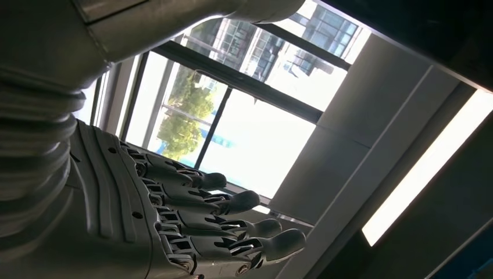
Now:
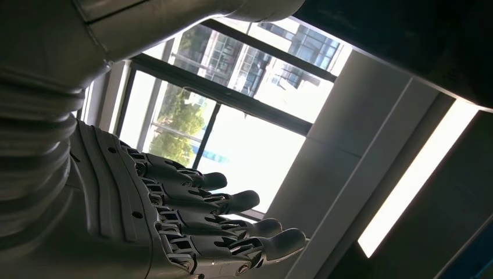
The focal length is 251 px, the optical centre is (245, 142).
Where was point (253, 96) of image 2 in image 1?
[264, 82]
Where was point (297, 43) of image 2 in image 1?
[311, 29]
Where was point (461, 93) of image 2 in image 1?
[483, 83]
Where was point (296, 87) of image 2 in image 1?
[308, 74]
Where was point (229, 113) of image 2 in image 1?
[239, 98]
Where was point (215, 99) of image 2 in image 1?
[227, 83]
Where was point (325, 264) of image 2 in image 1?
[327, 251]
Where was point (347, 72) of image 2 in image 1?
[362, 61]
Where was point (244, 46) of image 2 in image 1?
[257, 30]
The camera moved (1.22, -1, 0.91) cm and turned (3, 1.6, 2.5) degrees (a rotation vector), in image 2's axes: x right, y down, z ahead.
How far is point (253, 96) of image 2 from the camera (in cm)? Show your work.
In image 1: (264, 82)
Lens distortion: small
Without the rotation = (264, 82) rotated by (-3, -1.6, -2.5) degrees = (254, 95)
Shift in x = 254 − 253 = 1 px, too small to triangulate
Estimated depth ≈ 194.1 cm
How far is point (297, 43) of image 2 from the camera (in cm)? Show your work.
In image 1: (311, 29)
Lens distortion: small
Without the rotation = (311, 29) rotated by (-3, -1.6, -2.5) degrees = (298, 43)
Shift in x = 298 − 297 = 1 px, too small to triangulate
Estimated depth ≈ 184.8 cm
